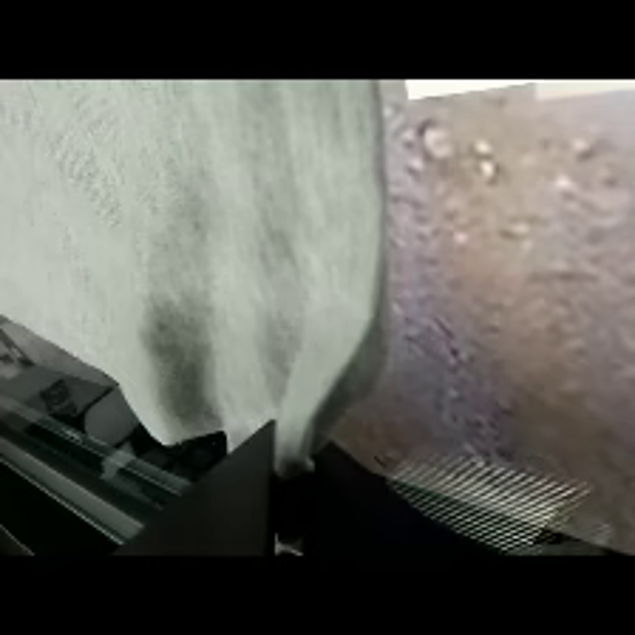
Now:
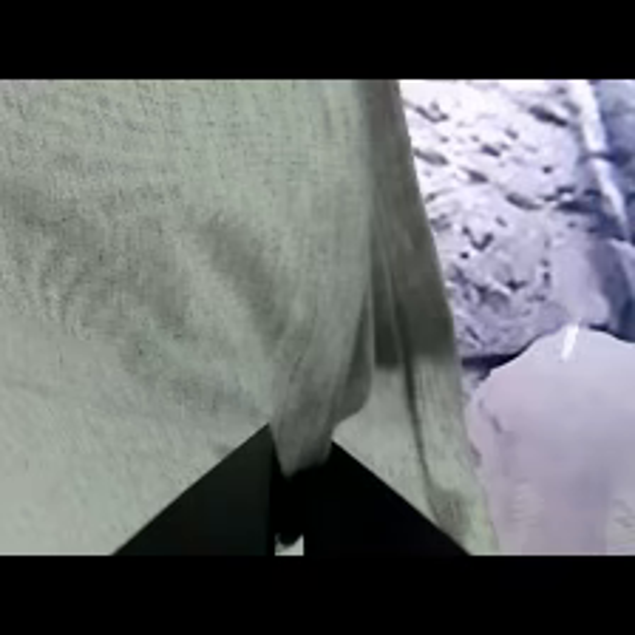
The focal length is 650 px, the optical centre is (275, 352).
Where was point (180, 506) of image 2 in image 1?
on the gripper
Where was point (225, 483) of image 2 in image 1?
on the gripper
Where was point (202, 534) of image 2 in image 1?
on the gripper
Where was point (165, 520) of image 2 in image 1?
on the gripper
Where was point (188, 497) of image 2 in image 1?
on the gripper
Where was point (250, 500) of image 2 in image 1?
on the gripper
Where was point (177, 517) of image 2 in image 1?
on the gripper
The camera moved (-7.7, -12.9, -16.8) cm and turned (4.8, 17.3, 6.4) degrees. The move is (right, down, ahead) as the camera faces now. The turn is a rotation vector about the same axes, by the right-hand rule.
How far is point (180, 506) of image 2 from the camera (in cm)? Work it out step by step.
In image 1: it moves with the camera, so can't triangulate
Depth ≈ 11.5 cm
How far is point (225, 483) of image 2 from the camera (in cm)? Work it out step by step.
In image 1: it moves with the camera, so can't triangulate
Depth ≈ 12.3 cm
